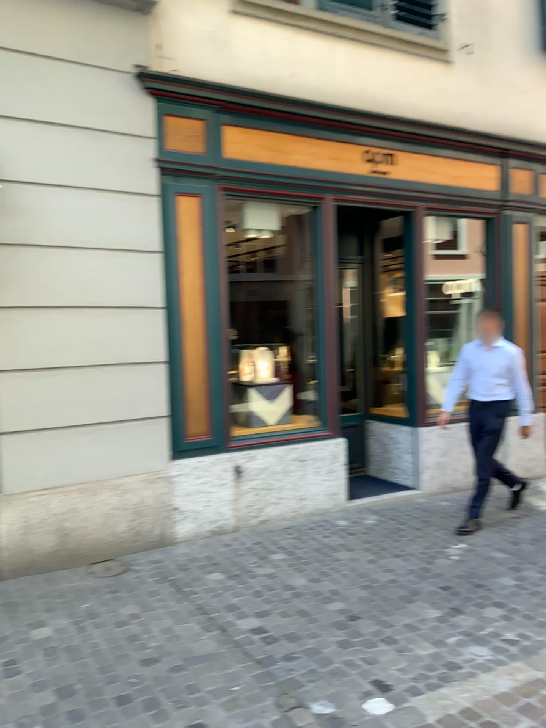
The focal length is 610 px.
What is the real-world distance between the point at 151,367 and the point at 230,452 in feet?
3.15

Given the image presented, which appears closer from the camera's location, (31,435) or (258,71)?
(31,435)

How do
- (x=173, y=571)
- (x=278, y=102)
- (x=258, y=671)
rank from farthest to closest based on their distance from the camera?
1. (x=278, y=102)
2. (x=173, y=571)
3. (x=258, y=671)

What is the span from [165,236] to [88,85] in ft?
3.67

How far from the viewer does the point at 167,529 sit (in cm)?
452

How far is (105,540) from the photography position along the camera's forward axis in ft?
14.0

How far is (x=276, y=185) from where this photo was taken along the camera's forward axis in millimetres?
4934

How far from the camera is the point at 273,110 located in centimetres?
482

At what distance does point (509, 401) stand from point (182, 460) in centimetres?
263

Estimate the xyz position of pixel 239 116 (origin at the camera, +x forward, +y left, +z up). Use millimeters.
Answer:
(4738, 274, 1909)

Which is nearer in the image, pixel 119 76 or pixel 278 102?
pixel 119 76

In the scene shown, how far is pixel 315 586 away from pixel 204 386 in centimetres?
170

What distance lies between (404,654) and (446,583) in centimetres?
93

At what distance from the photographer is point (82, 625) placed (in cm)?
330

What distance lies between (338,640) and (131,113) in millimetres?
3665

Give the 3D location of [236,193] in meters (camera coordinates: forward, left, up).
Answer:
(4.87, 0.30, 1.35)

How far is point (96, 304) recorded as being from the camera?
4.22 metres

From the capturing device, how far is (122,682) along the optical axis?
2.78 metres

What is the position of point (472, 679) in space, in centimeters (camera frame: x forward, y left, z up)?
(276, -90, -144)

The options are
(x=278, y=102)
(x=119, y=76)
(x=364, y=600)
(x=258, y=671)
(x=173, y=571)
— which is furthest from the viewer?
(x=278, y=102)

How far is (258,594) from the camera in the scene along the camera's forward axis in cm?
366

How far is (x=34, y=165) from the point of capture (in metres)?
3.97

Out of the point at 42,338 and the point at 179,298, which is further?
the point at 179,298
